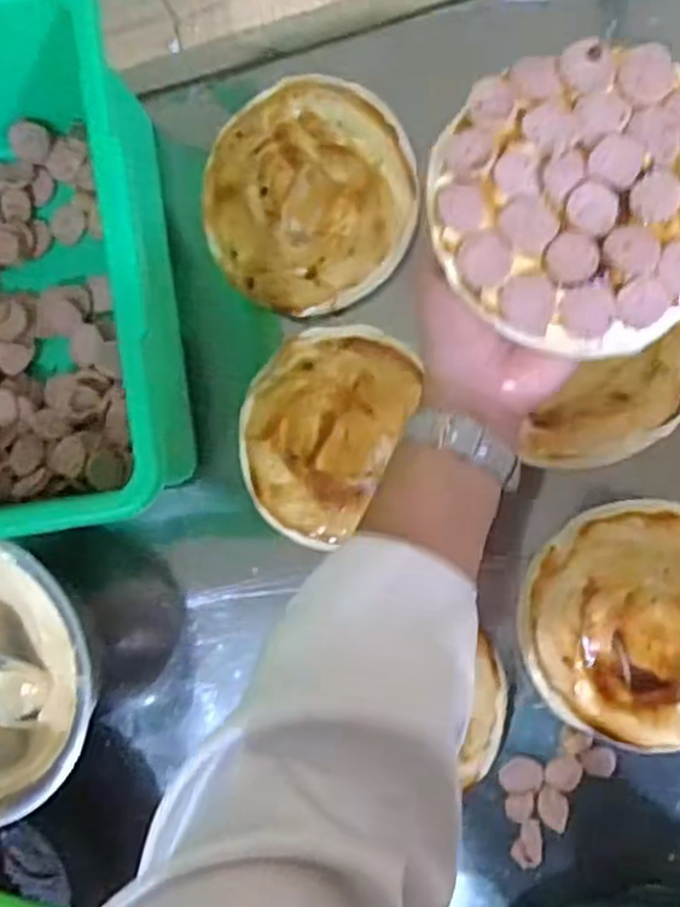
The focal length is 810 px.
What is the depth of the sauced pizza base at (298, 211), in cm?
53.3
